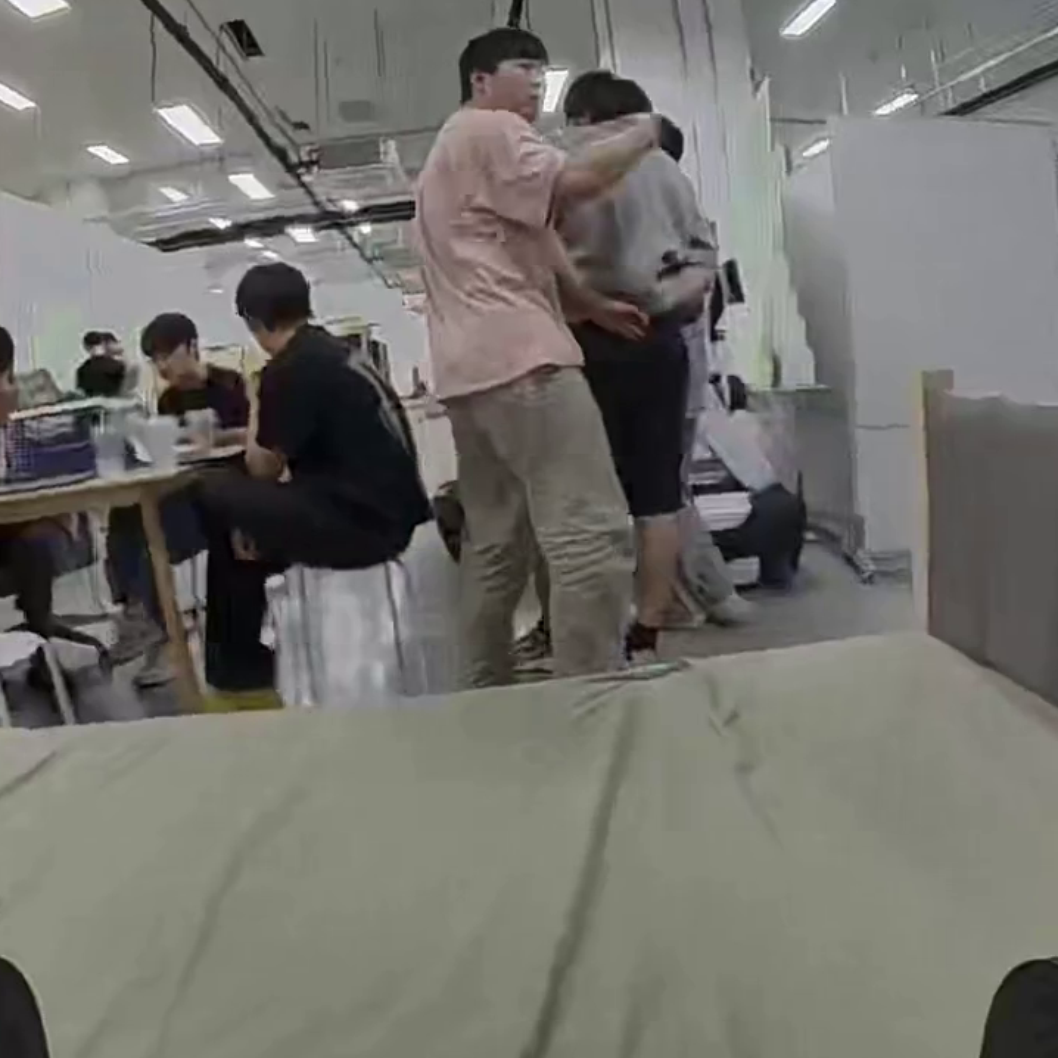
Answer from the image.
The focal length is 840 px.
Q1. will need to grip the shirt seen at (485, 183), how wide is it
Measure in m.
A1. Around 0.31 m, I'd say.

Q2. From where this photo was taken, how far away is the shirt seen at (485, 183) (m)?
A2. Somewhere near 1.74 m.

